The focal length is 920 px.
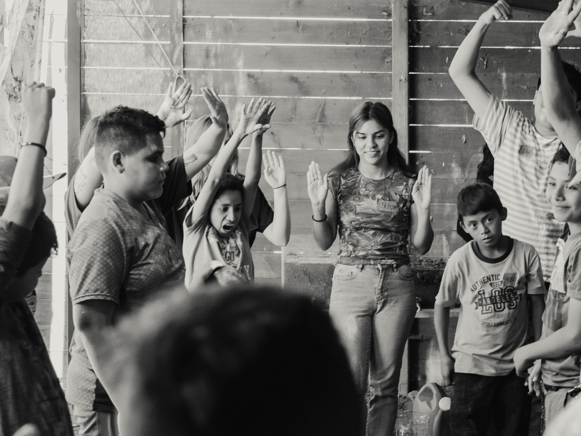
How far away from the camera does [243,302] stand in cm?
83

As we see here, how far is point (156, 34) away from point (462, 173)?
2141mm

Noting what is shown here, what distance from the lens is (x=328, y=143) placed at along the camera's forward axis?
6.11 meters

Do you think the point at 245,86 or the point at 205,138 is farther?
the point at 245,86

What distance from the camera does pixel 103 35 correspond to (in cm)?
522

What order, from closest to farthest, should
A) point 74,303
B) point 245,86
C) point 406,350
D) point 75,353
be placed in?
point 74,303 → point 75,353 → point 406,350 → point 245,86

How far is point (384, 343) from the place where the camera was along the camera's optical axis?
419 centimetres

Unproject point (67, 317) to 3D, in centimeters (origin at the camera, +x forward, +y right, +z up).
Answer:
(451, -105, -47)

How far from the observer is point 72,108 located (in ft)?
14.8

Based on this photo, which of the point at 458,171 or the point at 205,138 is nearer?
the point at 205,138

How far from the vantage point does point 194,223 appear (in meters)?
4.14

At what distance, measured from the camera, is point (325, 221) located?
14.6 feet

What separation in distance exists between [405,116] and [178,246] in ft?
8.05

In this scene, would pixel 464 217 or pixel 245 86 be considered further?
pixel 245 86

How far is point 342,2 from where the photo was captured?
19.9 feet

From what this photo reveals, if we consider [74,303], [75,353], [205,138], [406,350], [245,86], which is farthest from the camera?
[245,86]

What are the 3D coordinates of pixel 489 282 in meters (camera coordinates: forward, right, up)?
(3.83, 0.84, -0.27)

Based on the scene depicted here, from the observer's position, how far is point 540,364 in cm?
318

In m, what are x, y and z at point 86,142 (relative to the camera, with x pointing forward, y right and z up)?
(3.41, -0.73, 0.27)

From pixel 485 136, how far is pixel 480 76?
2.15m

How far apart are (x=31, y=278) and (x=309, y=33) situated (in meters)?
4.09

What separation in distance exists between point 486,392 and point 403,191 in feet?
3.47

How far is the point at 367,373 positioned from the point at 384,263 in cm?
51
